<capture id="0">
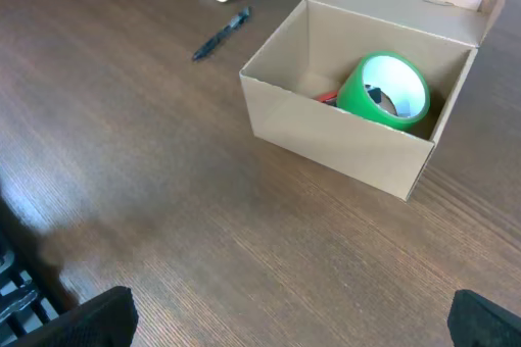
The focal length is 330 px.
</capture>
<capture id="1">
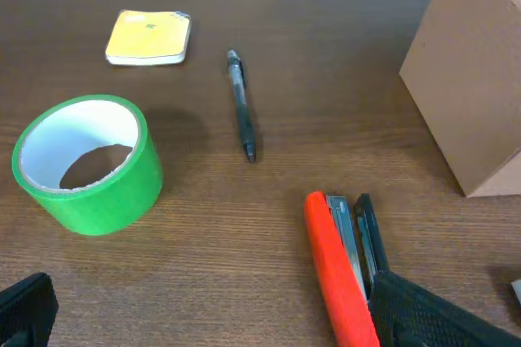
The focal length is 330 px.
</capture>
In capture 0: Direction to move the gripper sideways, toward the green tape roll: right.
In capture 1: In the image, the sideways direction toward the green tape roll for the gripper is left.
